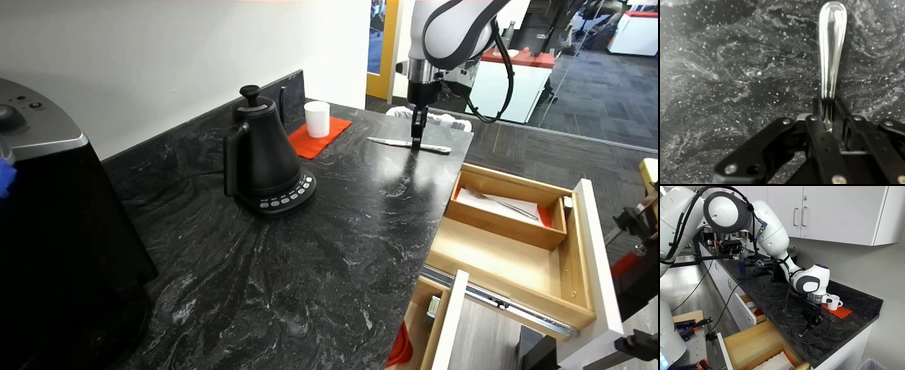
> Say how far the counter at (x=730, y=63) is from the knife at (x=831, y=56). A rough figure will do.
8 centimeters.
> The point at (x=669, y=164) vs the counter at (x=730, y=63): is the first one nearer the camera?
No.
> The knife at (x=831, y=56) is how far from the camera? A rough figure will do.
15 centimeters.
